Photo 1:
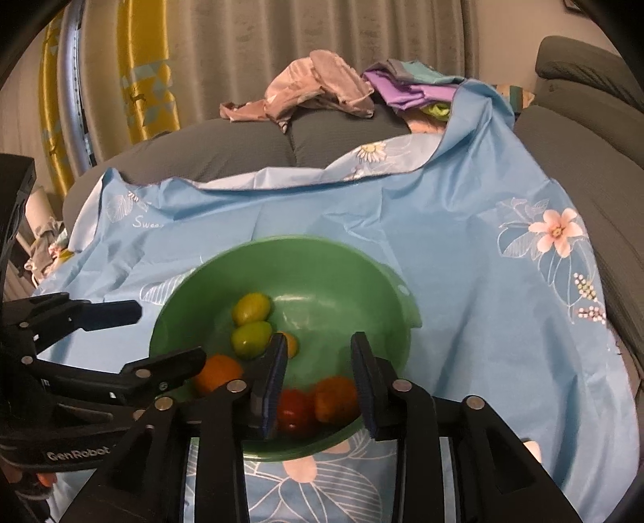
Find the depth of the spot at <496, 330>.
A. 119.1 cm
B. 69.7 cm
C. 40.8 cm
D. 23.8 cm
D. 23.8 cm
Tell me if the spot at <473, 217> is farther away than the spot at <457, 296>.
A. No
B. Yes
B. Yes
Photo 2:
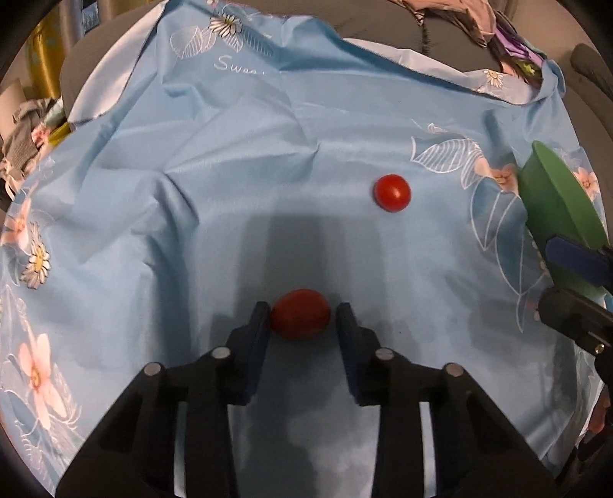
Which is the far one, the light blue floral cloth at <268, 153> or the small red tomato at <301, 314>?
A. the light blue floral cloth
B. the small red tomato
A. the light blue floral cloth
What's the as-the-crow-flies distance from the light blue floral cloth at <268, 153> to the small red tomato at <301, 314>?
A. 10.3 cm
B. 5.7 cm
A. 10.3 cm
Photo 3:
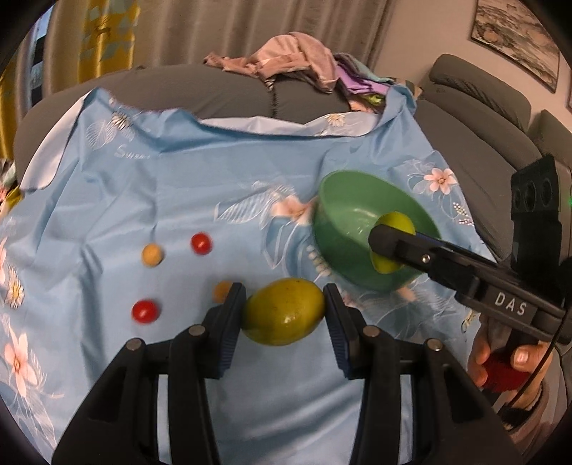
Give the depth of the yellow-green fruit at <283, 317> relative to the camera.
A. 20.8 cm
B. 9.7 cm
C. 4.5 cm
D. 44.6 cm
B. 9.7 cm
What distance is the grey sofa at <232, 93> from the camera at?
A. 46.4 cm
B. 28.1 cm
A. 46.4 cm
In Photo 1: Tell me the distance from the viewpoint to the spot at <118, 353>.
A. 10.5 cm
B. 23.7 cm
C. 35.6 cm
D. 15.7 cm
B. 23.7 cm
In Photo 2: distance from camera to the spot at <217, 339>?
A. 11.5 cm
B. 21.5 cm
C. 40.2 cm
A. 11.5 cm
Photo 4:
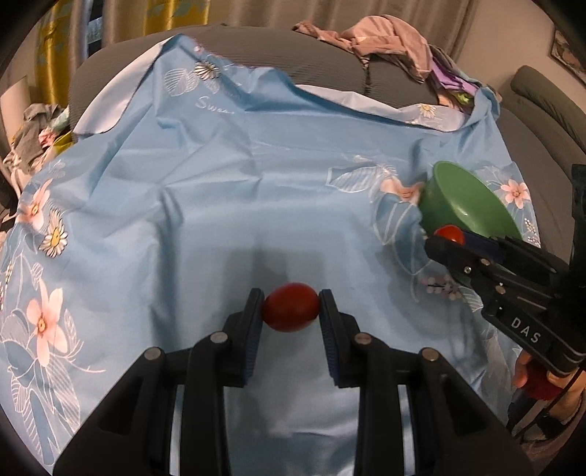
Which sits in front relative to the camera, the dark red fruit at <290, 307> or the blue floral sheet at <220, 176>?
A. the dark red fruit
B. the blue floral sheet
A. the dark red fruit
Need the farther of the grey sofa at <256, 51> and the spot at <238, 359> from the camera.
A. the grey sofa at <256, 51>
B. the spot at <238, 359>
A. the grey sofa at <256, 51>
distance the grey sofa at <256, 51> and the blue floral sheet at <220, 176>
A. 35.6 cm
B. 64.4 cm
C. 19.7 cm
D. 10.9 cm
A. 35.6 cm
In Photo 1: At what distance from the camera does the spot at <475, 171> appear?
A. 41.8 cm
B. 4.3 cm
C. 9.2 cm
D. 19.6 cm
A. 41.8 cm
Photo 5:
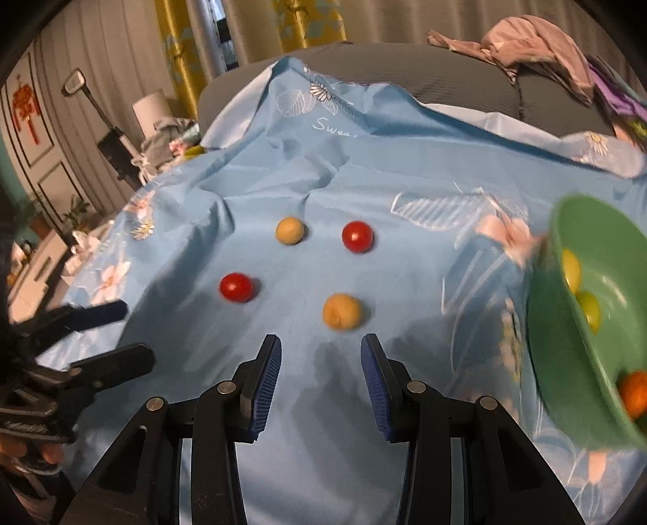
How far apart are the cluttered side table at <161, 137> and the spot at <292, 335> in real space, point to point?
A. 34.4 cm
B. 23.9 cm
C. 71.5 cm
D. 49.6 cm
C. 71.5 cm
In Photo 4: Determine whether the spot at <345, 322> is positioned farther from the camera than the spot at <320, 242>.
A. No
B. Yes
A. No
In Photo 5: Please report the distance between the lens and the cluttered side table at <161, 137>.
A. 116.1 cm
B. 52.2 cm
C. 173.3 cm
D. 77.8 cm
B. 52.2 cm
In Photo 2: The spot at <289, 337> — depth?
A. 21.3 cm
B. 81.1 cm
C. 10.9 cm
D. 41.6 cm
C. 10.9 cm
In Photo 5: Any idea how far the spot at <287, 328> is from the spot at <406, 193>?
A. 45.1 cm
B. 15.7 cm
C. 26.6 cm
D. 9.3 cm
B. 15.7 cm
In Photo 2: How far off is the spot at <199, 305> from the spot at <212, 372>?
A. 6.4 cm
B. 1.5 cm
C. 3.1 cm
A. 6.4 cm
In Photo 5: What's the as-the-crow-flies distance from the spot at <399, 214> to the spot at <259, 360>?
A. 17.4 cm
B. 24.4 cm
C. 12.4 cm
A. 17.4 cm
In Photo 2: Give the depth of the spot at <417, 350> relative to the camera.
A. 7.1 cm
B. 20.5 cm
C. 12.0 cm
C. 12.0 cm
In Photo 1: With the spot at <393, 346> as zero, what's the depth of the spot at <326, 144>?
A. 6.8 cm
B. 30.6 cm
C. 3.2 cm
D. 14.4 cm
B. 30.6 cm
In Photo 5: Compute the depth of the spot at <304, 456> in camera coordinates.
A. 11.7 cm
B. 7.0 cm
A. 11.7 cm
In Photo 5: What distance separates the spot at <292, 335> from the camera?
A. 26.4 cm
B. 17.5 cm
B. 17.5 cm
